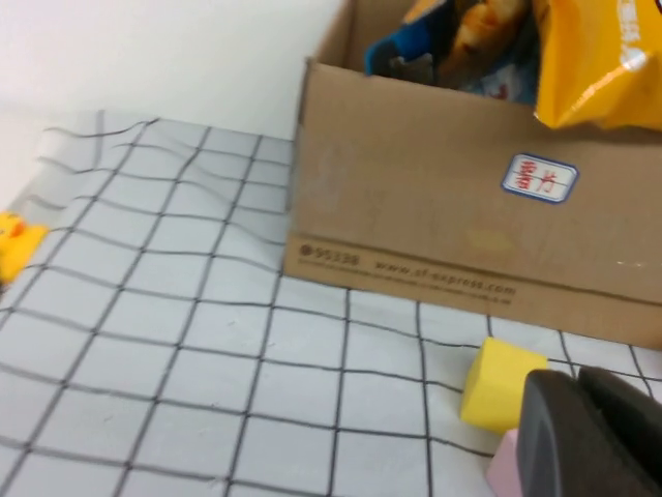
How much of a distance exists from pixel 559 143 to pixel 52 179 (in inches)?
15.79

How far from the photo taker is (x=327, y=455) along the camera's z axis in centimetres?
32.4

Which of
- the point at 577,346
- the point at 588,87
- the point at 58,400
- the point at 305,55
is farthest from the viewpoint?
the point at 305,55

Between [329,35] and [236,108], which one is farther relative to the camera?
[236,108]

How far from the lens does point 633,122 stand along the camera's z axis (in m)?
0.315

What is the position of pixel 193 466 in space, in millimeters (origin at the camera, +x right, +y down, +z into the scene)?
(-66, 103, 310)

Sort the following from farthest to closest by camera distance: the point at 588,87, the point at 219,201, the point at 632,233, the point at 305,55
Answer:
the point at 305,55 > the point at 219,201 > the point at 632,233 > the point at 588,87

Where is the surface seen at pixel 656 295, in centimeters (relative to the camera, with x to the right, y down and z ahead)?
(20.8, 2.5, 39.8)

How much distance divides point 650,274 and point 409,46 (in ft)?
0.670

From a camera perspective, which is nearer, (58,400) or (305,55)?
(58,400)

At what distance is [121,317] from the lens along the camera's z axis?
38.4 centimetres

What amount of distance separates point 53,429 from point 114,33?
372 mm

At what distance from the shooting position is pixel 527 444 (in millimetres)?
110

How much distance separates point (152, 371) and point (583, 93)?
0.265 meters

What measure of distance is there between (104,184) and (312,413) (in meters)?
0.259

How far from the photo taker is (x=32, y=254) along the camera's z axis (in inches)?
16.75

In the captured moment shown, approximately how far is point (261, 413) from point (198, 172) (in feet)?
0.832

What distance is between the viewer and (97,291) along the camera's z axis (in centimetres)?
39.8

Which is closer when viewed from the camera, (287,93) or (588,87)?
(588,87)

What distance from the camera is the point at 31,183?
1.698 ft

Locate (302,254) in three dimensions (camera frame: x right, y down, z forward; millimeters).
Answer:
(-17, -2, 420)

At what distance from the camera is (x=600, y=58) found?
0.938 feet

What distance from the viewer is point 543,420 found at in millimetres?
98
